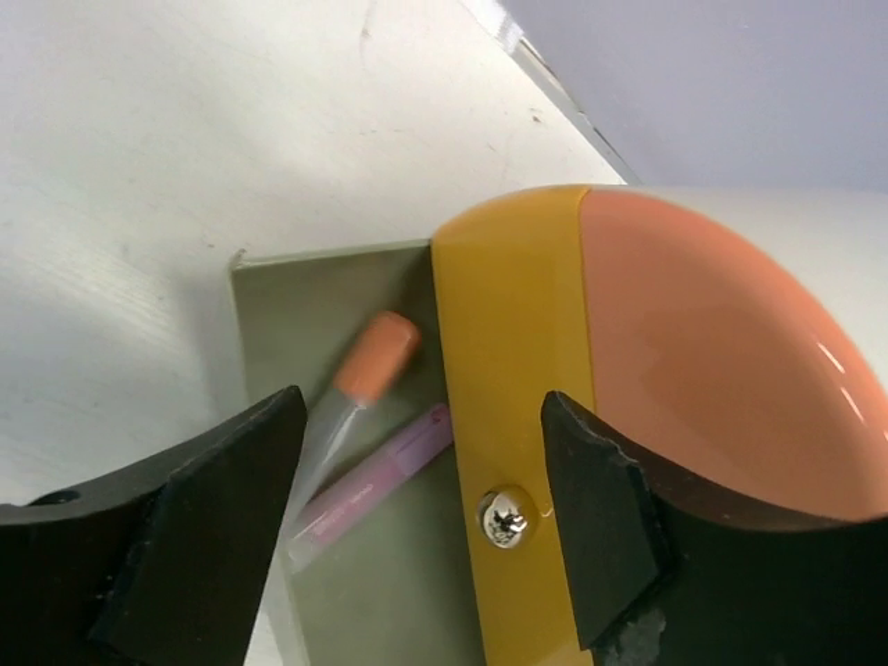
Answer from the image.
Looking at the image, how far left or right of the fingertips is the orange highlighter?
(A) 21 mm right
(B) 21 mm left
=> B
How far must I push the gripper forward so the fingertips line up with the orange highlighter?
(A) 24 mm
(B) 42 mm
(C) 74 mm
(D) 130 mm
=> C
